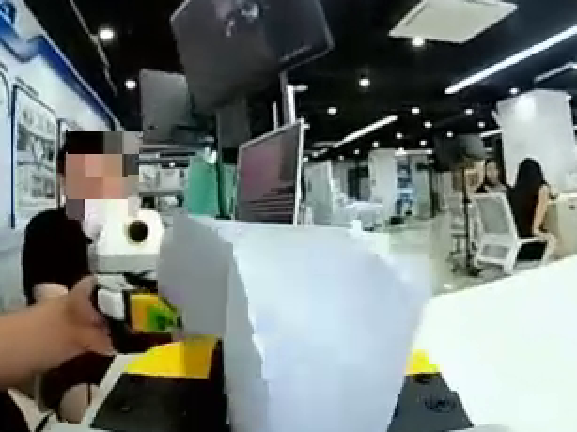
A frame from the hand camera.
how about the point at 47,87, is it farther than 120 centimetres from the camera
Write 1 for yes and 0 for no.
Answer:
1
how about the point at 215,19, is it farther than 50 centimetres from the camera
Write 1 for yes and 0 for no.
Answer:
1
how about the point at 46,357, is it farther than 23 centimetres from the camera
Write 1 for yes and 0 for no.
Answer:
1
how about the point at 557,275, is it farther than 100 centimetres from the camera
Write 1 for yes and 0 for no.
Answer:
0
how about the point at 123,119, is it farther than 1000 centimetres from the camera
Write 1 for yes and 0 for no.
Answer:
0
